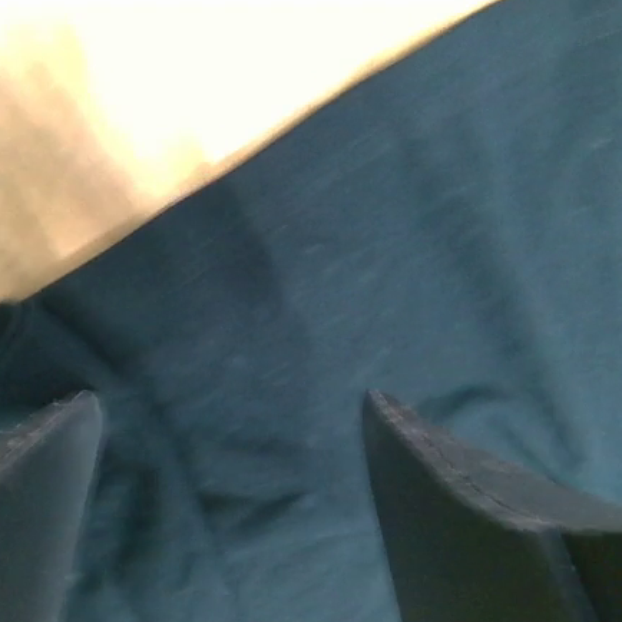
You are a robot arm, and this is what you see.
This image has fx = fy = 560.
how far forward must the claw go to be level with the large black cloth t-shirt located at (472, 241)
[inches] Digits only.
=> 2.5
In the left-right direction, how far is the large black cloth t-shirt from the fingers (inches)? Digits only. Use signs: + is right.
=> 3.2
